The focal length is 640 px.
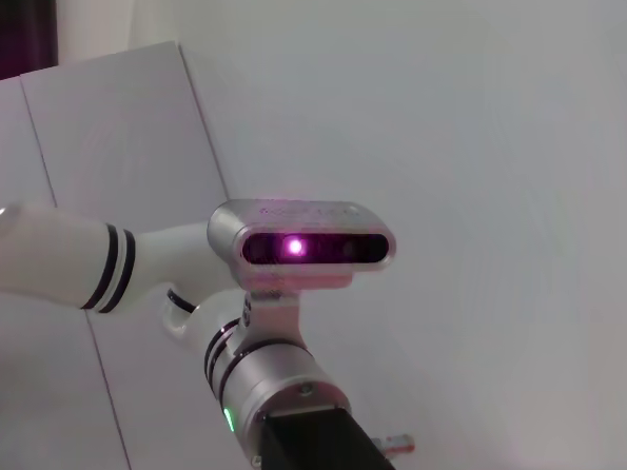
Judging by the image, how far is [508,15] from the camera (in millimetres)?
676

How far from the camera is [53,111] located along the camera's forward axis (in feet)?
6.99

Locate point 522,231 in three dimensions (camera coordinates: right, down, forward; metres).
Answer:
(0.246, -0.004, 0.750)

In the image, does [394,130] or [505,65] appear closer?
[505,65]

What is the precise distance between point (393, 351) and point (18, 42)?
732.4 centimetres

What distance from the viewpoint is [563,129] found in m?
0.65

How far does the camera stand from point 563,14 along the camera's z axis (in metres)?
0.61

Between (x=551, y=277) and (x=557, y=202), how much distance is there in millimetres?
95

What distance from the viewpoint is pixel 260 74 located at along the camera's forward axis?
5.052 feet

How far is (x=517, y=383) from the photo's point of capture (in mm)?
828

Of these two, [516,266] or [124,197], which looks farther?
[124,197]

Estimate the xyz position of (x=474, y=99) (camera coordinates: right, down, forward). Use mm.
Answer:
(197, -166, 782)

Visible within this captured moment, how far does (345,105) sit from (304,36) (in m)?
0.20

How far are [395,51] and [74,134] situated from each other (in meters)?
1.50

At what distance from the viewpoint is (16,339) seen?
1.85m

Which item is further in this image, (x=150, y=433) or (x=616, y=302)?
(x=150, y=433)

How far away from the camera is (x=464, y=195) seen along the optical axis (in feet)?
2.79

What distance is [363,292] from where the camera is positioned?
124.8 centimetres

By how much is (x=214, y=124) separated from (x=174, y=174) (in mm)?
238

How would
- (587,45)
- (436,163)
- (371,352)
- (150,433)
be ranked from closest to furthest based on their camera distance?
(587,45) → (436,163) → (371,352) → (150,433)

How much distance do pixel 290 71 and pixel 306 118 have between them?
0.11 m

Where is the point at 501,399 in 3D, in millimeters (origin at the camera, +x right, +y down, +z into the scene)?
(257, 227, 874)

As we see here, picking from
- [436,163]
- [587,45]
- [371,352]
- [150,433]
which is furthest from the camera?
[150,433]
